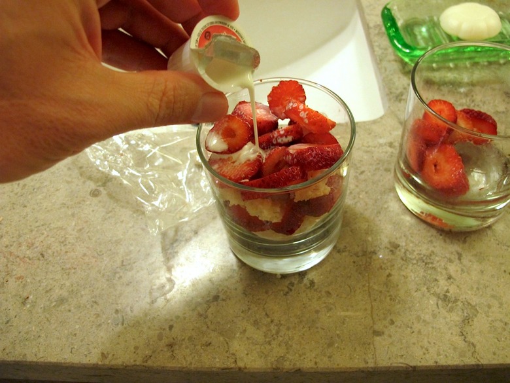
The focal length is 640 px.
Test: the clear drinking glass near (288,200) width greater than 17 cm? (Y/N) N
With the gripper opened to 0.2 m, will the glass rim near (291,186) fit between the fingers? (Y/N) Y
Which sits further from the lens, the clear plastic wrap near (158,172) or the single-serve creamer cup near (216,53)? The clear plastic wrap
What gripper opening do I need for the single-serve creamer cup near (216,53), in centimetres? 3.6 cm
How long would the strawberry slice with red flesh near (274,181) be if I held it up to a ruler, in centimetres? 3.4 cm
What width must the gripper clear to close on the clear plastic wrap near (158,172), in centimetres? 8.1 cm
